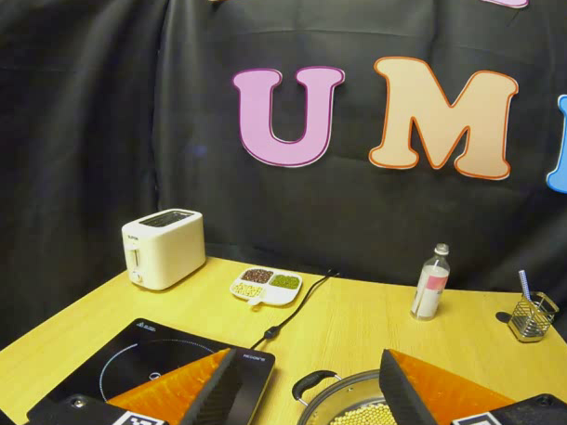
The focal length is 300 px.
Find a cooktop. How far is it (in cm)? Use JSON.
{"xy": [139, 354], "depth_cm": 35.1}
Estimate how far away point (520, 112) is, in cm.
51.2
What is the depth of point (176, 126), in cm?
78.5
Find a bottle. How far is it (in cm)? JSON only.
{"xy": [430, 292], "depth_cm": 56.2}
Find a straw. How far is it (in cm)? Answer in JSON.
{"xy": [525, 285], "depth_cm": 50.4}
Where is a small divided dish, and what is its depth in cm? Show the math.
Pixel: (267, 285)
Edges: (230, 286), (301, 286)
Apparent size = 301 - 230 = 71 px
Real size ≈ 16.1 cm
Depth = focal length × real size / apparent size = 300 × 16.1 / 71 = 68.0 cm
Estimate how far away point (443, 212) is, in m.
0.659
